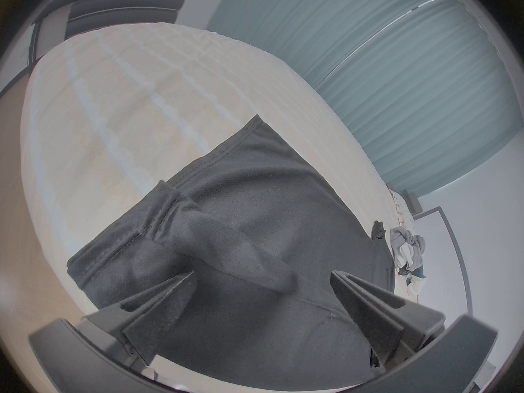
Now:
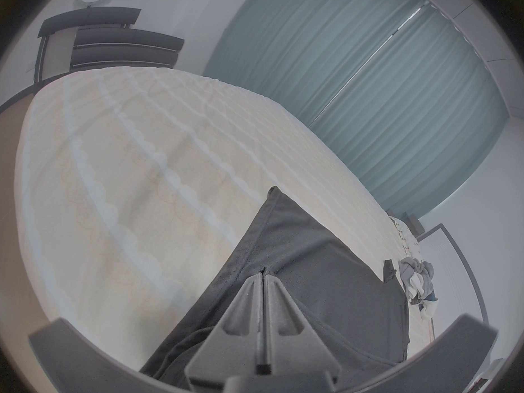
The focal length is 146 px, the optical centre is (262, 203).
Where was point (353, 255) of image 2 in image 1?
[337, 197]
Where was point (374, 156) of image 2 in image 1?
[381, 126]
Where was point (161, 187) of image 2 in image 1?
[146, 105]
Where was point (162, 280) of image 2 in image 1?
[133, 169]
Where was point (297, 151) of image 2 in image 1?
[293, 101]
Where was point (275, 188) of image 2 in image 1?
[256, 116]
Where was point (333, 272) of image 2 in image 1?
[310, 202]
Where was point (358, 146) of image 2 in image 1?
[365, 114]
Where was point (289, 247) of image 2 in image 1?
[262, 163]
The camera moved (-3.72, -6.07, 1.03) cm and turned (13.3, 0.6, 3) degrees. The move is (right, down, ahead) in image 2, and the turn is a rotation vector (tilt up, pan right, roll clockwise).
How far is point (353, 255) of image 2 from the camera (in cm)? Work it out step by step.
Match in image 1: (337, 197)
Lens distortion: too large to triangulate
Depth ≈ 25.4 cm
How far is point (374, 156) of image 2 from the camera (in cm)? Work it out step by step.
Match in image 1: (381, 126)
Lens distortion: too large to triangulate
Depth ≈ 125.2 cm
